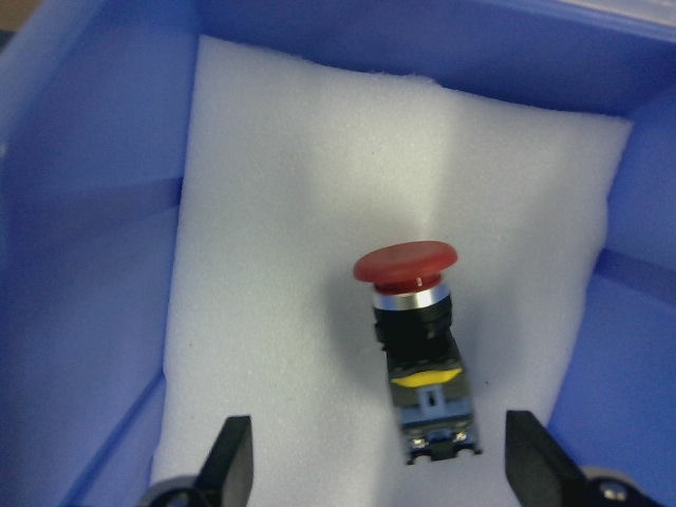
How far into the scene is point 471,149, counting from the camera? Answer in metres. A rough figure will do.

The camera is 0.20 metres from point 471,149.

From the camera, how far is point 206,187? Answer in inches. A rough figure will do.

Estimated at 8 inches.

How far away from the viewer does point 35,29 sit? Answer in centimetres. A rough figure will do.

It's roughly 10 centimetres from the lens.

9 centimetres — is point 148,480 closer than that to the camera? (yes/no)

no

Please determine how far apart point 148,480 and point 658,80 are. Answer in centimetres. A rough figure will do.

It's about 26 centimetres.

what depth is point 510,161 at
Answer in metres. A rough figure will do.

Around 0.20 metres.

